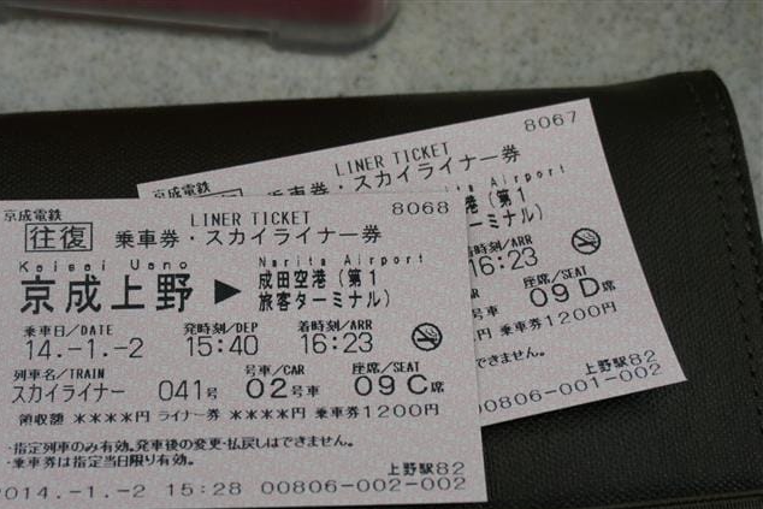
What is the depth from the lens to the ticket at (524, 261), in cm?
23.0
